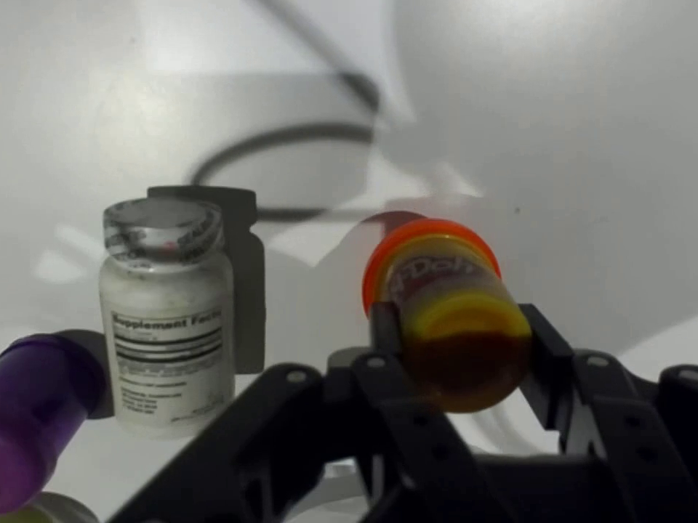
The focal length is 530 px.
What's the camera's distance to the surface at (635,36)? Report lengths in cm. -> About 19.5cm from the camera.
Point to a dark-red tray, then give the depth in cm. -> I can't answer that: there isn't a dark-red tray in the photo.
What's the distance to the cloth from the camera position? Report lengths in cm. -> I can't find the cloth in this picture.
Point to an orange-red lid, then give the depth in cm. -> (377,266), 19.5cm
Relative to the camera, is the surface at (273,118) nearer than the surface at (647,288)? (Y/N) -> Y
